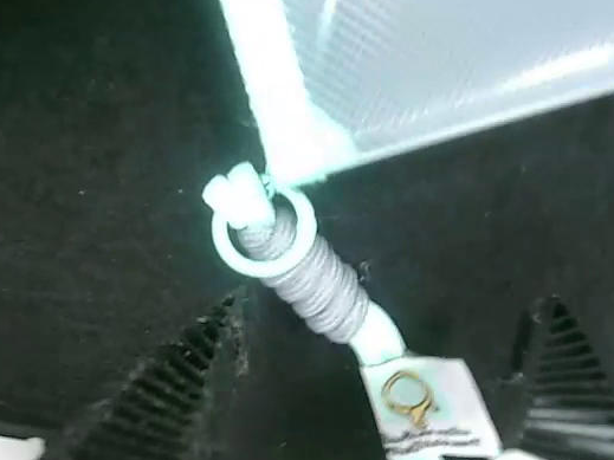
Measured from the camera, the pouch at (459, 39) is 116 mm away.
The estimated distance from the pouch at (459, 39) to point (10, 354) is 133 mm.
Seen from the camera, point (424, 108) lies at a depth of 121 mm.
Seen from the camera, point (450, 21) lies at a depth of 115 mm.
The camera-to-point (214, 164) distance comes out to 123 mm.
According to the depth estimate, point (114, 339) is 138 mm from the camera.
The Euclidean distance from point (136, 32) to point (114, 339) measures 75 mm.
